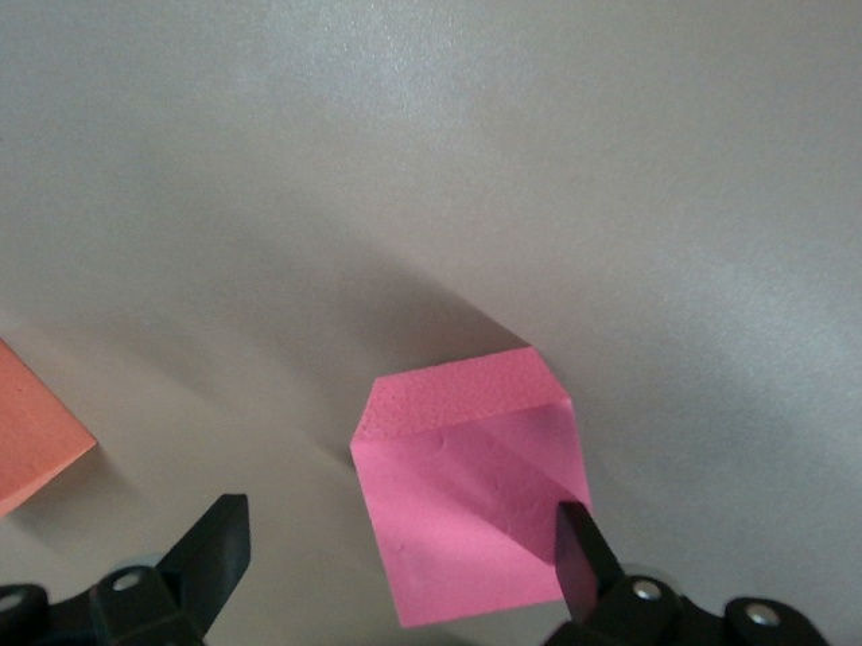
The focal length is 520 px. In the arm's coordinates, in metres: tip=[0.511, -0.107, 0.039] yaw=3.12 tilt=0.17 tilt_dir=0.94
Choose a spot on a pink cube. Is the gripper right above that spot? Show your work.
Pink cube: pixel (470, 498)
Spot straight below the gripper: (402, 526)
Offset right in the picture ≈ 0.023 m
Offset up in the picture ≈ 0.019 m
Picture right, in the arm's axes = (cos(yaw), sin(yaw)) = (cos(3.12), sin(3.12)) = (-1.000, 0.022)
Picture up, in the arm's axes = (-sin(yaw), cos(yaw)) = (-0.022, -1.000)
Move = offset right × picture right + offset up × picture up = 0.023 × (-1.000, 0.022) + 0.019 × (-0.022, -1.000) = (-0.023, -0.018) m
Target = tip + move = (0.511, -0.107) + (-0.023, -0.018) = (0.488, -0.125) m
Distance to move = √((-0.023)² + (-0.018)²) = 0.029 m
Lined up (within 0.02 m)? 0.029 ≥ 0.02, so no
